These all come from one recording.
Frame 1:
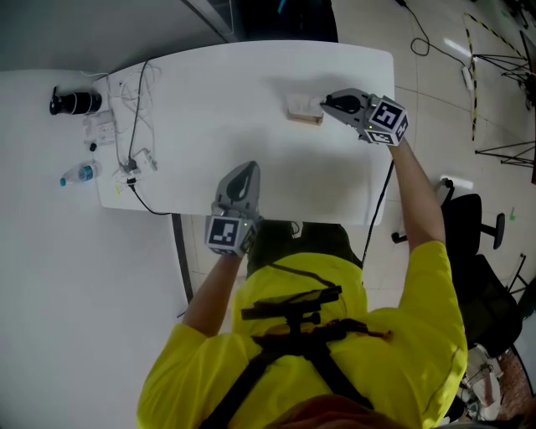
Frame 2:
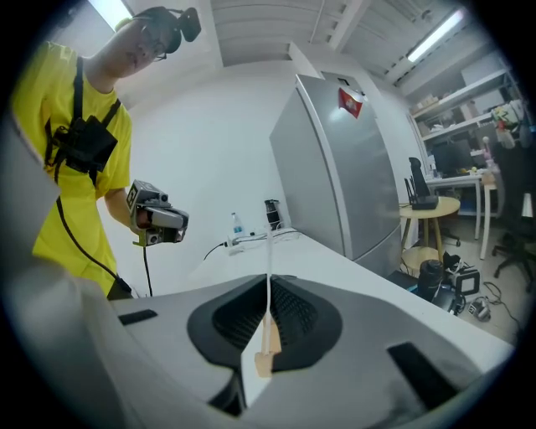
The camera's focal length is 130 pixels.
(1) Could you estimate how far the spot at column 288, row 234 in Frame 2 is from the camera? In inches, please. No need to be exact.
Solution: about 29 inches
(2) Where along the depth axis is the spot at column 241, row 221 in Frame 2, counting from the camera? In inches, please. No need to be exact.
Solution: about 41 inches
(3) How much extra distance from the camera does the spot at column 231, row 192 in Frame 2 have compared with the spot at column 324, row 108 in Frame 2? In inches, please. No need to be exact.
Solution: about 24 inches
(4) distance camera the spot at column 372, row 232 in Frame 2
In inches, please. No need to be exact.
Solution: about 18 inches
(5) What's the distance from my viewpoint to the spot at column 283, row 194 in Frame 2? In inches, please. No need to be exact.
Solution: about 42 inches
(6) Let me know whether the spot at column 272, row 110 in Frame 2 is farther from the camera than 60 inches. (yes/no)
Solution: no
